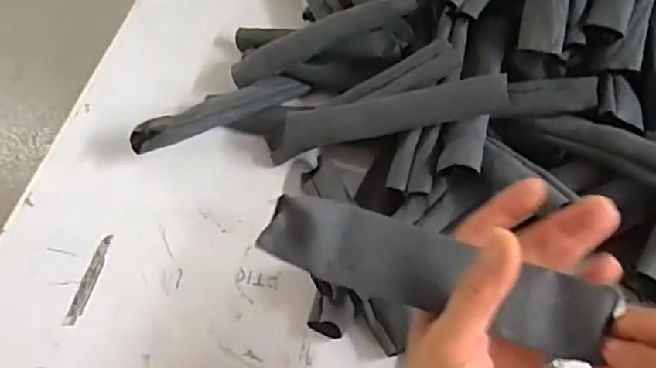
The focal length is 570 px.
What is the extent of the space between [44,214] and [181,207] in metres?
0.115

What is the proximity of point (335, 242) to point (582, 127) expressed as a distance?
0.273 m

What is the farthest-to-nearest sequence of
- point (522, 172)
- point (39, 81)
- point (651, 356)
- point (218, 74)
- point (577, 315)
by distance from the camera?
point (39, 81), point (218, 74), point (522, 172), point (577, 315), point (651, 356)

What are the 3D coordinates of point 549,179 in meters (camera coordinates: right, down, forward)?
(0.166, -0.003, 0.431)

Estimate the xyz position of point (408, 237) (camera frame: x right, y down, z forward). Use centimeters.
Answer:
(4.2, 2.8, 30.0)

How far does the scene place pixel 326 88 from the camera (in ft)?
1.918

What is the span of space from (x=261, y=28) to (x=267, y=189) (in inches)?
8.33

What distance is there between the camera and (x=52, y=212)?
0.494 meters

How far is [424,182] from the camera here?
46.3cm

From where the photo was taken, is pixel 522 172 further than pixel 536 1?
No

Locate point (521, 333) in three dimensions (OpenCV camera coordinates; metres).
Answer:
(0.096, 0.074, 0.285)

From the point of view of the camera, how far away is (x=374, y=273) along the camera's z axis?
29.6cm

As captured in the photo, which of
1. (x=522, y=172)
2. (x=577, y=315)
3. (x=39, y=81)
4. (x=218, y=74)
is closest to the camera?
(x=577, y=315)

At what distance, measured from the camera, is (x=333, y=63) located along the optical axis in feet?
1.874

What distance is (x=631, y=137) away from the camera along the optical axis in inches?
17.36

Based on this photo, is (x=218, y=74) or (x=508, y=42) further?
(x=218, y=74)

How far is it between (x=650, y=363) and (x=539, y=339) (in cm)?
4.8

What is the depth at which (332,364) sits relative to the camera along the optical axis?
43.0cm

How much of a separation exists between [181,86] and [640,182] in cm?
42.9

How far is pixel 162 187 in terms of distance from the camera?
0.518m

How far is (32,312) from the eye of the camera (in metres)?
0.444

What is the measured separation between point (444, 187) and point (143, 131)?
0.858 ft

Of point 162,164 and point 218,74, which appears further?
point 218,74
